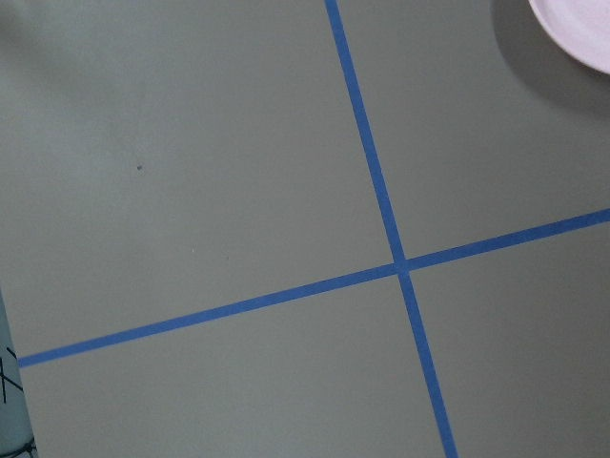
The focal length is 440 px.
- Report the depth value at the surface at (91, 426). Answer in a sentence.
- It's 44.6 cm away.
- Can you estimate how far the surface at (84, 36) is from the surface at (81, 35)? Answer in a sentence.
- It's about 0.4 cm.
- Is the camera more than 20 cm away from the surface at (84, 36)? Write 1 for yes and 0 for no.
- 1
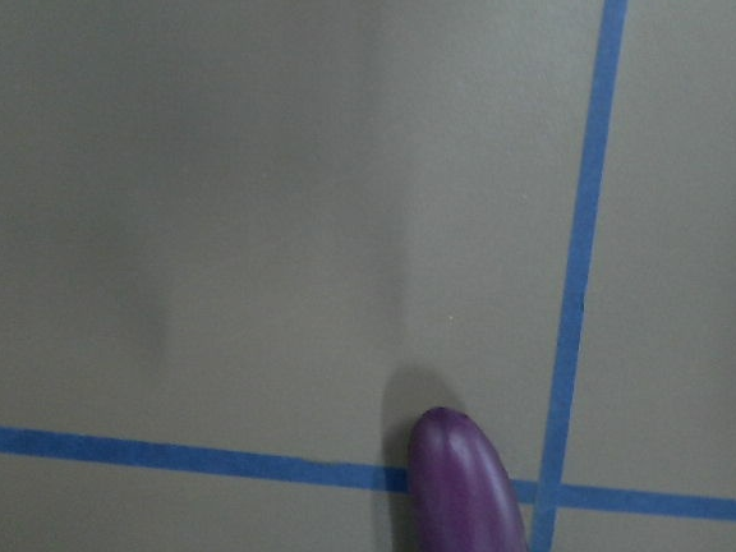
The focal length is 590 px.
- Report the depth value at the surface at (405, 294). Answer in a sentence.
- It's 23.6 cm away.
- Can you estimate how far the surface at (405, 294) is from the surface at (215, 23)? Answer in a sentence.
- It's about 12.7 cm.
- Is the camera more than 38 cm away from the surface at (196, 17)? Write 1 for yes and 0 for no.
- 0
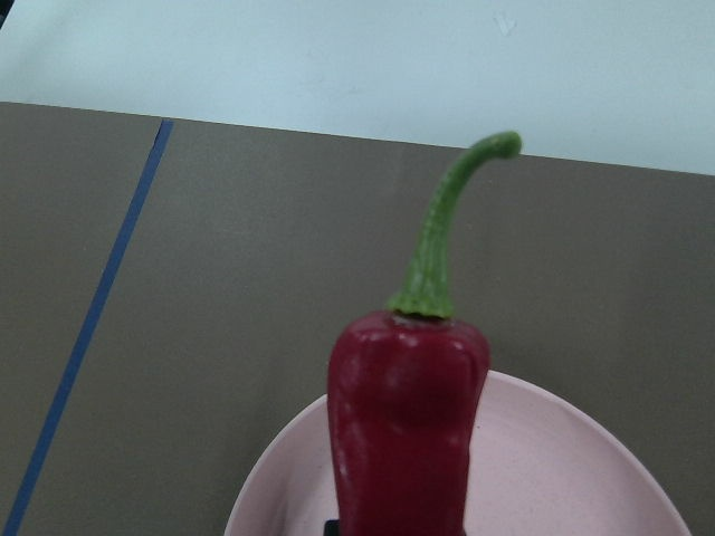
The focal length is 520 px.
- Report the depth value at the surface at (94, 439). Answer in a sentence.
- It's 30.8 cm away.
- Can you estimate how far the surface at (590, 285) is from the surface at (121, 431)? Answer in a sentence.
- It's about 27.3 cm.
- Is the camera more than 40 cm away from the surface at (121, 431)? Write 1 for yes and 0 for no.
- 0
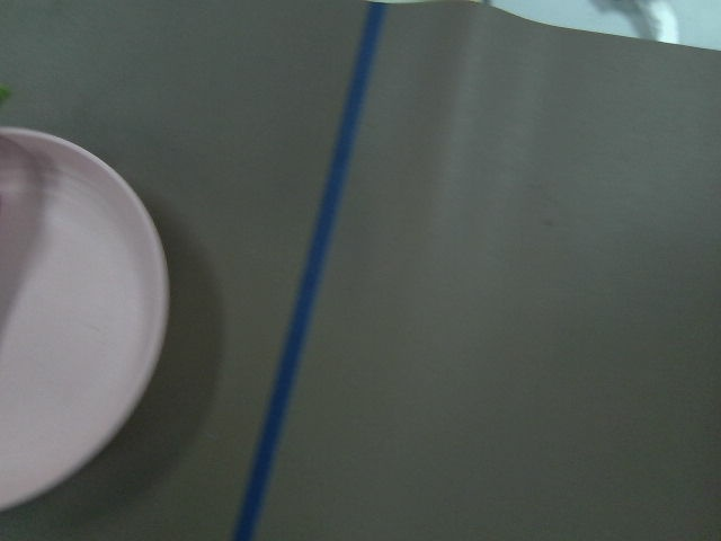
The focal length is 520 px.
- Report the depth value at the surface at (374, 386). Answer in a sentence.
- It's 27.7 cm away.
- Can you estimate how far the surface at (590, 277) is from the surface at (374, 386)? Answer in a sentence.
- It's about 13.0 cm.
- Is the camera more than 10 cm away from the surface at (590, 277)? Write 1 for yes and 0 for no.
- 1
